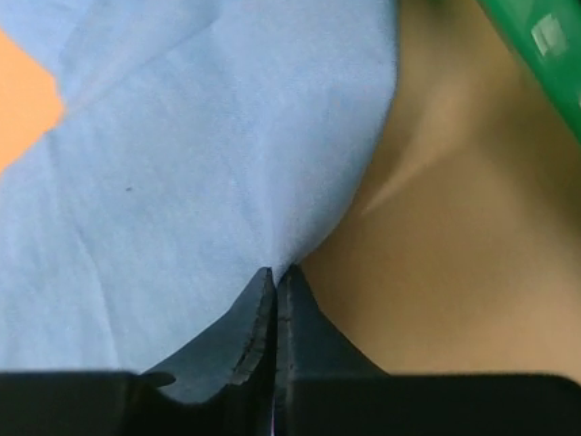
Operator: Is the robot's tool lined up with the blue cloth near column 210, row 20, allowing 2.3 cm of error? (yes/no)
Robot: no
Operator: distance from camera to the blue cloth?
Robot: approximately 17.3 cm
